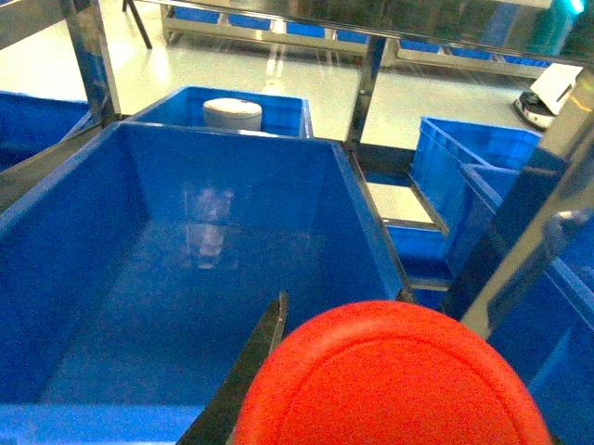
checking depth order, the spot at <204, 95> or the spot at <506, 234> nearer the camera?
The spot at <506, 234>
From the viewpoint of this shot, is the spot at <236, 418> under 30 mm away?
No
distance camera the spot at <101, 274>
505 mm
